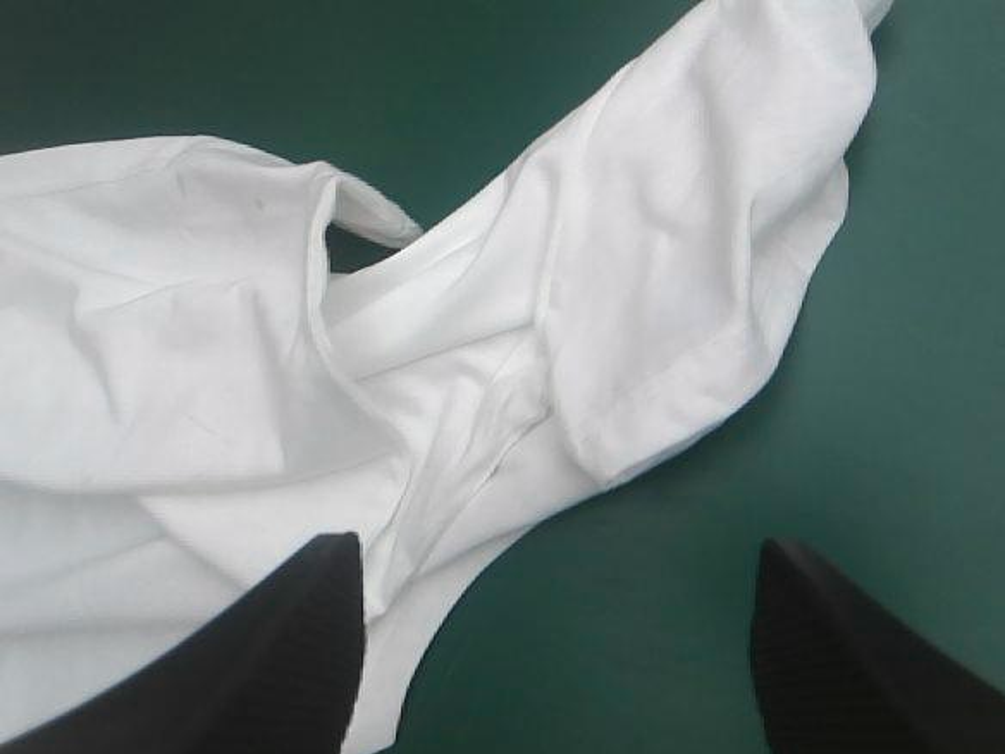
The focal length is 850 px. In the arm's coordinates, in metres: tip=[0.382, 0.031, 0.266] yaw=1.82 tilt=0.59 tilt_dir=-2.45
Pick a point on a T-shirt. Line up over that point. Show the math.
T-shirt: pixel (207, 377)
Spot straight below the gripper: (692, 550)
Offset right in the image ≈ -0.188 m
Offset up in the image ≈ 0.062 m
Image right, in the arm's axes = (cos(yaw), sin(yaw)) = (cos(1.82), sin(1.82)) = (-0.247, 0.969)
Image up, in the arm's axes = (-sin(yaw), cos(yaw)) = (-0.969, -0.247)
Move = offset right × image right + offset up × image up = -0.188 × (-0.247, 0.969) + 0.062 × (-0.969, -0.247) = (-0.014, -0.197) m
Goal = tip + move = (0.382, 0.031) + (-0.014, -0.197) = (0.368, -0.166) m
Distance to move = √((-0.014)² + (-0.197)²) = 0.197 m
Already lined up (within 0.02 m)? 0.197 ≥ 0.02, so no
